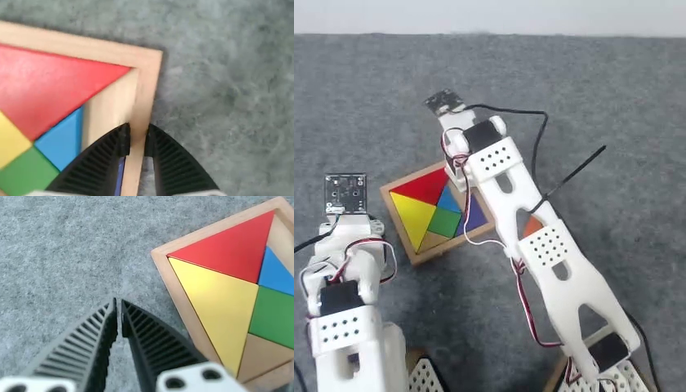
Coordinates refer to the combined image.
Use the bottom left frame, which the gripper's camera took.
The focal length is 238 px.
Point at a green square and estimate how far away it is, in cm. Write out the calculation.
Position in the image: (283, 318)
Edge pixels: (275, 342), (290, 295)
Apparent size = √((290 − 275)² + (342 − 295)²) = 49 px
True size ≈ 3.6 cm
Distance from the camera = focal length × true size / apparent size = 238 × 3.6 / 49 = 17.5 cm
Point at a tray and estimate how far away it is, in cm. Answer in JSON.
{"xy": [214, 231], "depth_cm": 20.4}
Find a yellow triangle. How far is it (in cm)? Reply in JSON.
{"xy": [216, 307], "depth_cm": 17.8}
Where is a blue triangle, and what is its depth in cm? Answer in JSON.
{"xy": [277, 276], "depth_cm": 18.2}
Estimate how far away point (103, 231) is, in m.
0.22
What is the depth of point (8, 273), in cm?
21.8
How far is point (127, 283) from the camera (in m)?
0.20
